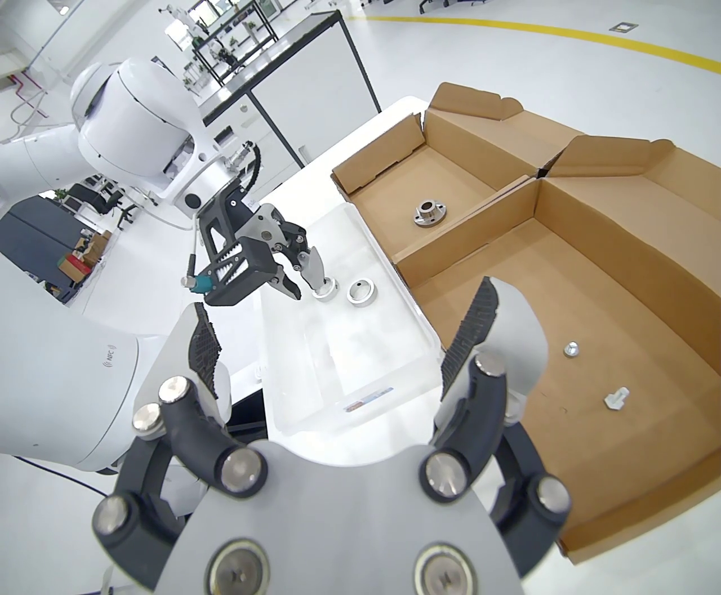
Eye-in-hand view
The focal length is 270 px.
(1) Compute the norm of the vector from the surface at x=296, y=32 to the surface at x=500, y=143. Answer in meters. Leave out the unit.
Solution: 0.94
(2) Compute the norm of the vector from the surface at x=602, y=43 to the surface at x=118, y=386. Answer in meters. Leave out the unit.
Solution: 2.71
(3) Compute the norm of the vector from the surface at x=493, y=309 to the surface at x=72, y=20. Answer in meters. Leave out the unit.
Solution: 6.68
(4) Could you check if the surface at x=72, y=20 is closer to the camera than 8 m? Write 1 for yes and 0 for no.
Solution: 1
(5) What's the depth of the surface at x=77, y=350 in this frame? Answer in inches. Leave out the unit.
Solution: 14
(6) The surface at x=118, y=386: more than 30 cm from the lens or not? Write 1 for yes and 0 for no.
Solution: 1
